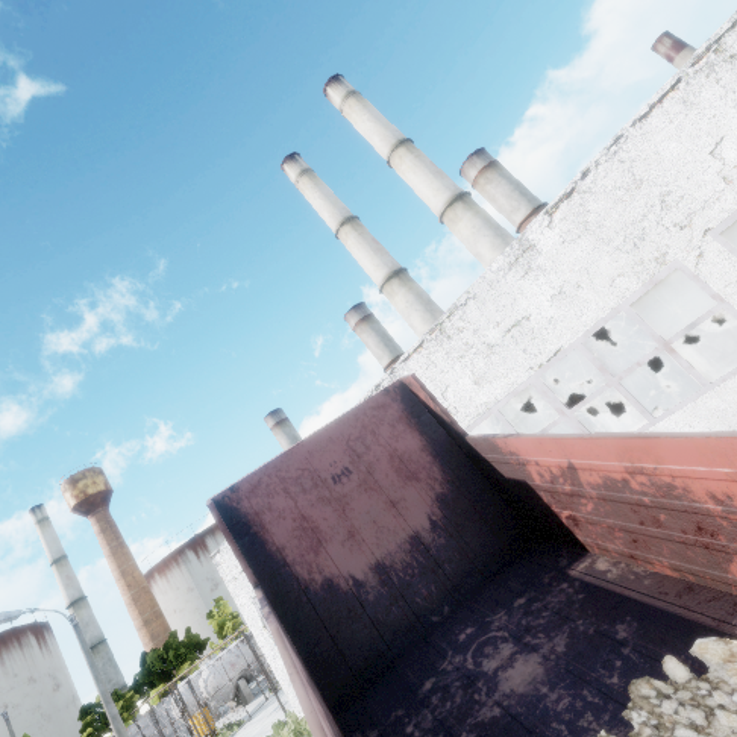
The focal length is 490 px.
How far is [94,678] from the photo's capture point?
1869 cm

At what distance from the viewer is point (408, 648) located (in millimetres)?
5241

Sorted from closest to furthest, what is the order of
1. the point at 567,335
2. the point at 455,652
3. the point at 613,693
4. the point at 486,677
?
the point at 613,693 < the point at 486,677 < the point at 455,652 < the point at 567,335

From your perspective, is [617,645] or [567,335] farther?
[567,335]

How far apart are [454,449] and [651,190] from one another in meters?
8.12

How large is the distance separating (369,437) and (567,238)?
818 centimetres

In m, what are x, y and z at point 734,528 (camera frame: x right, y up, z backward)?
(2.51, -1.10, -3.63)

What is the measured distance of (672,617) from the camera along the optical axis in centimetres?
403

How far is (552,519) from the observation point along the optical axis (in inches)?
217

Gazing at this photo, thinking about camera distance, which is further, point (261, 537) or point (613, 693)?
point (261, 537)

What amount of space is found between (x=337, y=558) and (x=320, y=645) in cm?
88

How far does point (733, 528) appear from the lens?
12.0ft

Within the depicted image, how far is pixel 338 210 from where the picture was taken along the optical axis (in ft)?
127

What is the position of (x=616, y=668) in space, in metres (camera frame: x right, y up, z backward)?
(1.82, -2.22, -3.85)

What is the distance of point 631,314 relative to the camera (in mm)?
11417

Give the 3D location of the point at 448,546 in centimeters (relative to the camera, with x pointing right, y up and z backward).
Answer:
(90, -208, -585)

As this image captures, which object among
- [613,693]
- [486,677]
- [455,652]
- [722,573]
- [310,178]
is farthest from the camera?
[310,178]

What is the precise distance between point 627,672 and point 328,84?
41.7m

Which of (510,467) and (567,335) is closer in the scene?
(510,467)

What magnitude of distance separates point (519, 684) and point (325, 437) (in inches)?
129

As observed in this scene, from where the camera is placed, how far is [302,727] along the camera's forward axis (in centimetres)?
1916

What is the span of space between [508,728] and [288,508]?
3.03m

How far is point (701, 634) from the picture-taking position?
377 cm
